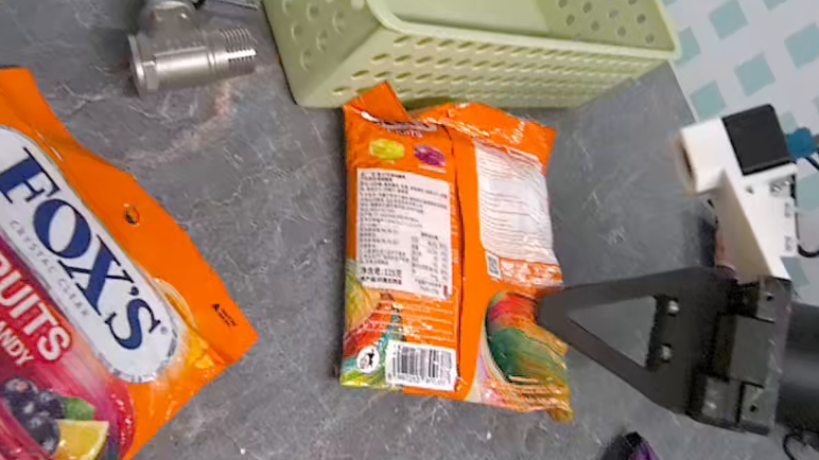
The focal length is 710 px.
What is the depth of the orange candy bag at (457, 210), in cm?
37.9
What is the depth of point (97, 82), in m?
0.303
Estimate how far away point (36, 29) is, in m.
0.296
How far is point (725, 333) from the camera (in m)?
0.332
